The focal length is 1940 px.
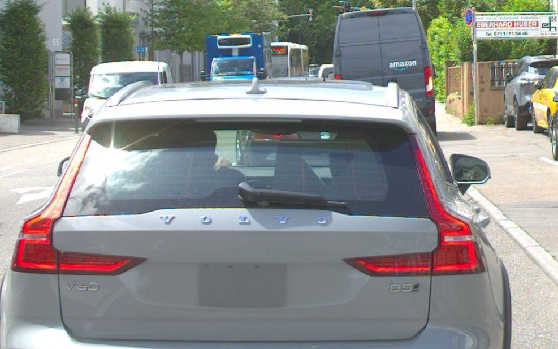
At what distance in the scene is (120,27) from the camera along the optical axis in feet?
240

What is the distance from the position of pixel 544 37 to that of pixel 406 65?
14.8 m

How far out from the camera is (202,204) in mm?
6679

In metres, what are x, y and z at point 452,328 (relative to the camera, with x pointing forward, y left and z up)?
(6.28, -0.56, -0.50)

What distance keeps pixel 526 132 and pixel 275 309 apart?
114ft

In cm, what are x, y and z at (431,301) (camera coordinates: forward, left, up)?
(629, -49, -41)

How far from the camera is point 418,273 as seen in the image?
6288 millimetres

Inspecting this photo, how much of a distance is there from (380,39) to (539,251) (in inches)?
904

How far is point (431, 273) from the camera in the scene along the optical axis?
6.30 metres

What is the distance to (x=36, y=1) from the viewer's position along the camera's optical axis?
5900 centimetres

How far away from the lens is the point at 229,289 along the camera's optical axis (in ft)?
21.1

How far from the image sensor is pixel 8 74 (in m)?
52.5

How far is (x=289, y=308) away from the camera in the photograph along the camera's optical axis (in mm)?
6290

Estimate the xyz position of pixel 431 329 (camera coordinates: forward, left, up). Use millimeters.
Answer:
(6314, -497, -500)

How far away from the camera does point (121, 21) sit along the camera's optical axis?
241 ft
